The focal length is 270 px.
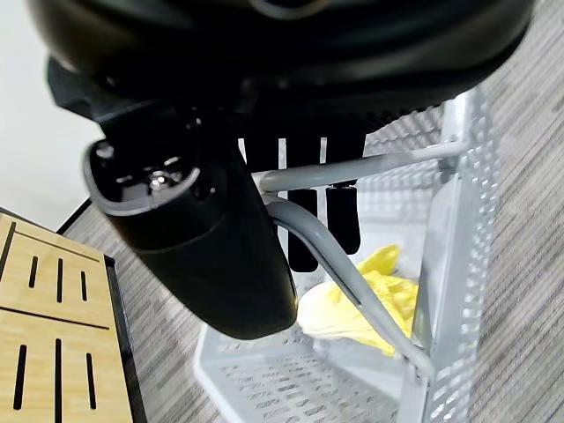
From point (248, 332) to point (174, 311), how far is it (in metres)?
1.112

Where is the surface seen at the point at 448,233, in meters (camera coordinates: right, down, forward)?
(0.116, 0.010, 0.185)

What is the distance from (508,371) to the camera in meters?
0.470

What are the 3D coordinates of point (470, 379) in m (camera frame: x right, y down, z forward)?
(0.139, 0.119, 0.193)

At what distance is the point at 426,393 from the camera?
0.564 feet

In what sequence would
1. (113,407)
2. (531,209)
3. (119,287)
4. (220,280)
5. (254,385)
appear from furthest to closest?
(119,287) > (113,407) > (531,209) > (254,385) > (220,280)

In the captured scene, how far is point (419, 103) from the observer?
0.197ft

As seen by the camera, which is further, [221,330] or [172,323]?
[172,323]

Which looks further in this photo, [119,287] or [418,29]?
[119,287]

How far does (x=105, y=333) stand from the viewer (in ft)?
3.339

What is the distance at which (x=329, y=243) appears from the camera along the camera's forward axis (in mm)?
100

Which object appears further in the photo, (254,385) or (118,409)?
(118,409)

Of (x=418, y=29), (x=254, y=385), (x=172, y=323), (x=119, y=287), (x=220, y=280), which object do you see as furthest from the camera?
(x=119, y=287)

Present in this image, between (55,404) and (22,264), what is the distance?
573mm

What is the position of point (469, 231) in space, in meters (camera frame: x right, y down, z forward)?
(0.141, 0.010, 0.198)

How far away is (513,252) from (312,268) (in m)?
0.634

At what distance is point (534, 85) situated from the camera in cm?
70.6

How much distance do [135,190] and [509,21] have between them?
7.8 cm

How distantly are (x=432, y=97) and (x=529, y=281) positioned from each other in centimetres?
66.1

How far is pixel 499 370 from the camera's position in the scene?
47.7cm

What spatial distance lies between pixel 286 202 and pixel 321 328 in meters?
0.278

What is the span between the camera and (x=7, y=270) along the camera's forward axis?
0.940m

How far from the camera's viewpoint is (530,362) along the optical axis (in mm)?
459
